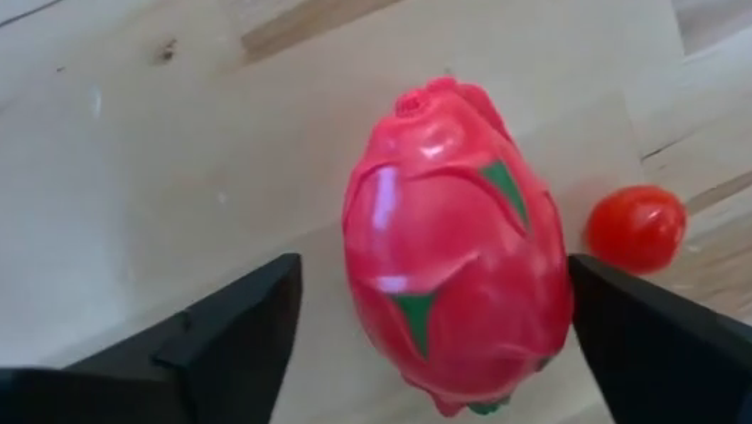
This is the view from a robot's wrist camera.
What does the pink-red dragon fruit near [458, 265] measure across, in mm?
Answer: 45 millimetres
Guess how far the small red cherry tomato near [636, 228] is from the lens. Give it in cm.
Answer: 11.7 centimetres
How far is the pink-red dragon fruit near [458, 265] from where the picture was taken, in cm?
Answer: 8.2 centimetres
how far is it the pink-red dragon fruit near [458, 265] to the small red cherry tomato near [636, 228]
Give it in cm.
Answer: 6.1 centimetres
